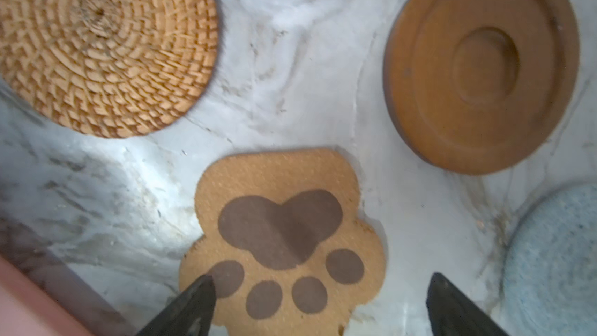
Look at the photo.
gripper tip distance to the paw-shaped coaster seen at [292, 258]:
43 millimeters
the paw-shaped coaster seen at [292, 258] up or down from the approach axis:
down
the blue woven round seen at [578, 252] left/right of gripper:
right
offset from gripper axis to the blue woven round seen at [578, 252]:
166 millimeters right / 34 millimeters down
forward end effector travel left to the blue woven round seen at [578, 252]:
48 millimeters
